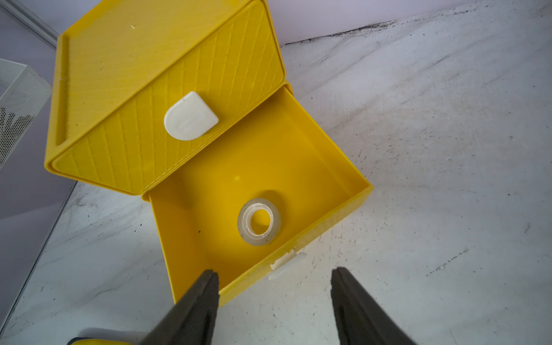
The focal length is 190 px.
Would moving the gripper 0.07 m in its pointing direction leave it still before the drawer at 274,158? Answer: Yep.
